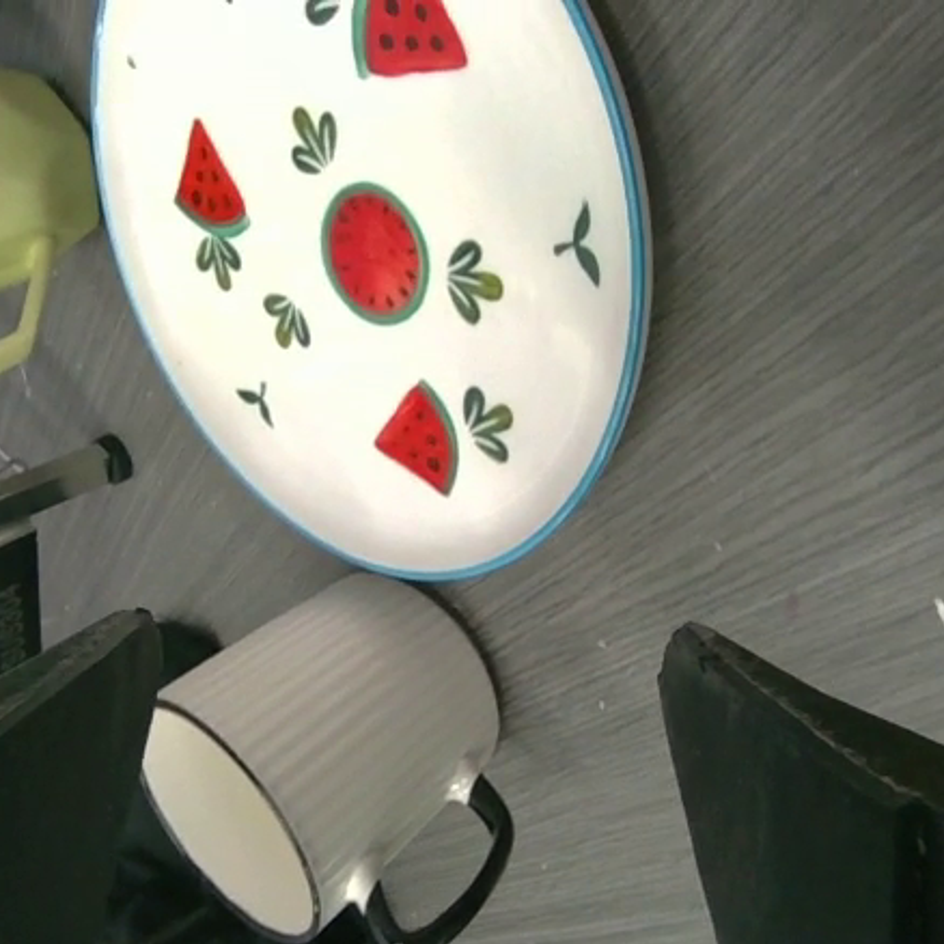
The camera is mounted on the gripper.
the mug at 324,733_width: 11.3 cm.
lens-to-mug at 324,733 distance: 26.9 cm.
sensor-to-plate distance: 25.2 cm.
